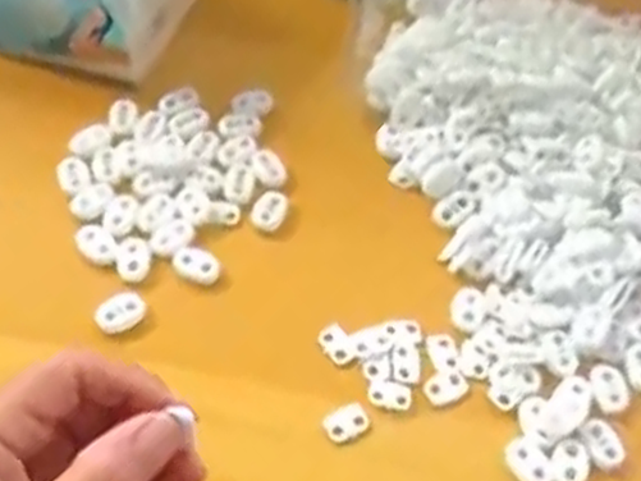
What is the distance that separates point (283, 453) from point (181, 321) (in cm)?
7.6

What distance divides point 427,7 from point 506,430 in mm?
240

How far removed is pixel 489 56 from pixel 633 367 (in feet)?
0.591

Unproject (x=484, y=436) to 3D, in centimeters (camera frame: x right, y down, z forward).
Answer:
(7.1, 8.5, 39.4)

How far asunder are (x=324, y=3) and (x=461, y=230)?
0.703 feet

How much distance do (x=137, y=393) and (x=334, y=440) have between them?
104 mm

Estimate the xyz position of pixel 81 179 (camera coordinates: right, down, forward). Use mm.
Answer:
(-117, -30, 441)

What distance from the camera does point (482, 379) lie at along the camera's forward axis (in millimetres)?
407

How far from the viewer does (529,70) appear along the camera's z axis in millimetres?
483

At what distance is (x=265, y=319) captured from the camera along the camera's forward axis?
0.412 metres

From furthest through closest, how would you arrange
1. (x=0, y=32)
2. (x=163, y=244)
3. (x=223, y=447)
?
(x=0, y=32)
(x=163, y=244)
(x=223, y=447)

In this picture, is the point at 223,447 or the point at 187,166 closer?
the point at 223,447

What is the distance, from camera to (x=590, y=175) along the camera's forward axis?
457 millimetres

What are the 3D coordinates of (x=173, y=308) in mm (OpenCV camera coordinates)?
(-67, 31, 411)

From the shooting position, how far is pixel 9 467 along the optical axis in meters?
0.292

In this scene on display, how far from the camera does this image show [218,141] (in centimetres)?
46.2

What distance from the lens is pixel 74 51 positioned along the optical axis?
470 millimetres

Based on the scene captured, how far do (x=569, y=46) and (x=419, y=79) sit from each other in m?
0.088

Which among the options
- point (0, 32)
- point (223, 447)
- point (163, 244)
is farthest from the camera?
point (0, 32)

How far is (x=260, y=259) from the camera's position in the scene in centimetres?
43.0

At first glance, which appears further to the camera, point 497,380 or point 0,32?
point 0,32

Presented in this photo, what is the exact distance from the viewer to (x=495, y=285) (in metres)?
0.431
